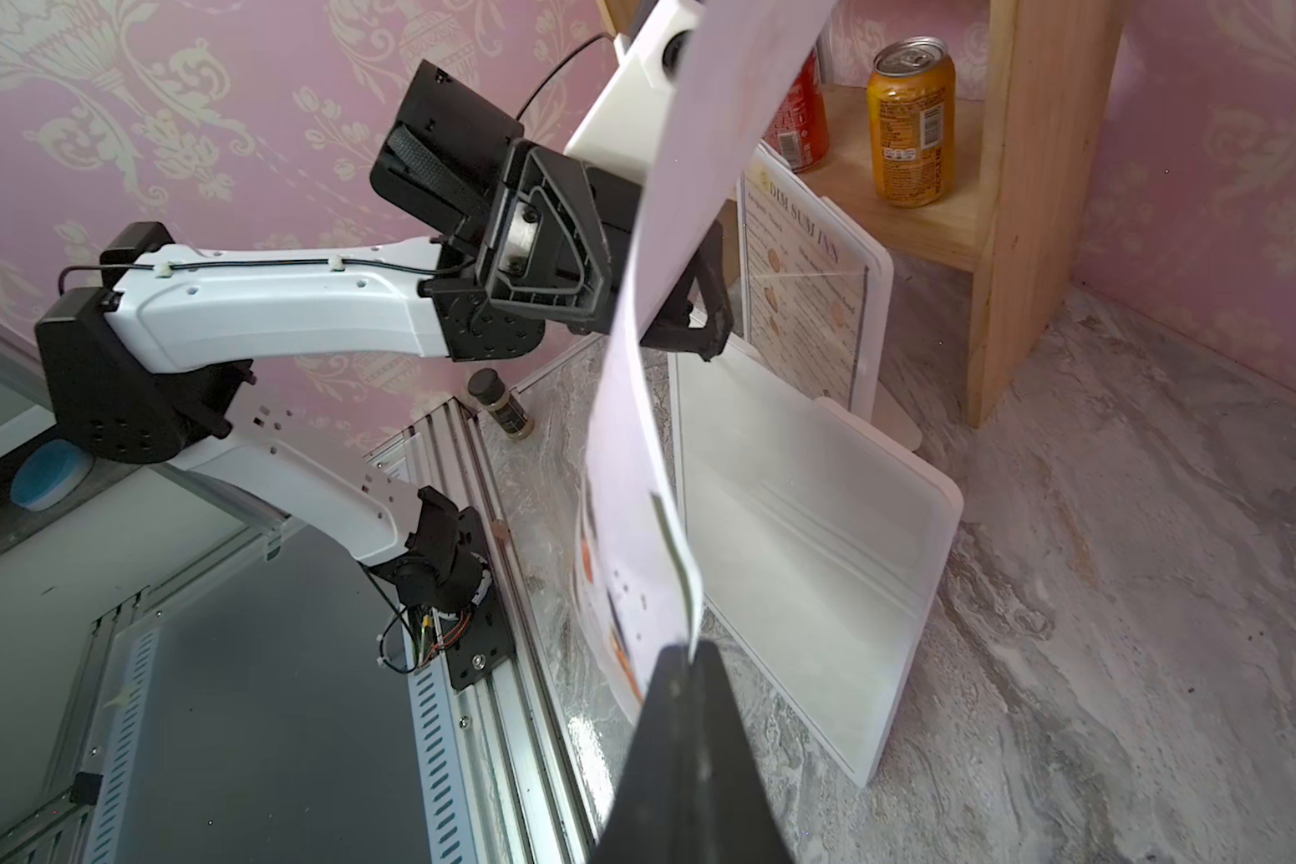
From the lens, the orange can at (911,80) is about 42.1 cm away.
The real-world width of the orange can at (911,80) is close to 6.3 cm.
